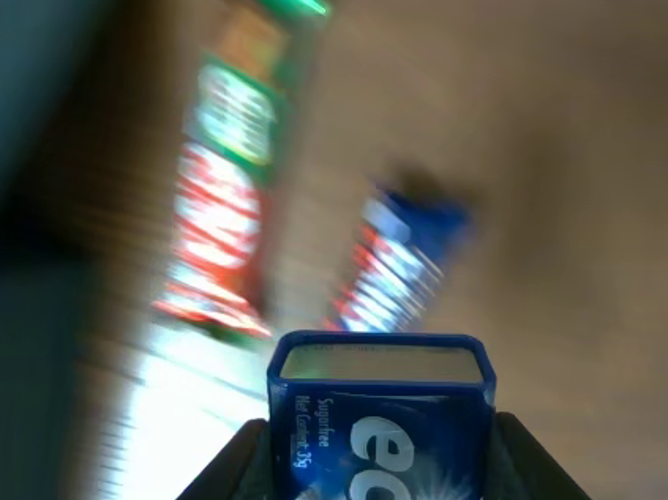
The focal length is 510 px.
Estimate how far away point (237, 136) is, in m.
0.19
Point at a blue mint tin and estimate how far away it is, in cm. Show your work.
Position in the image: (381, 396)
Opposite edges: (272, 443), (487, 443)
Apparent size = 487 − 272 = 215 px
Real size ≈ 3.6 cm
Depth = focal length × real size / apparent size = 510 × 3.6 / 215 = 8.5 cm
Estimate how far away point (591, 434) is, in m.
0.21
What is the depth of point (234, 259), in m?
0.20
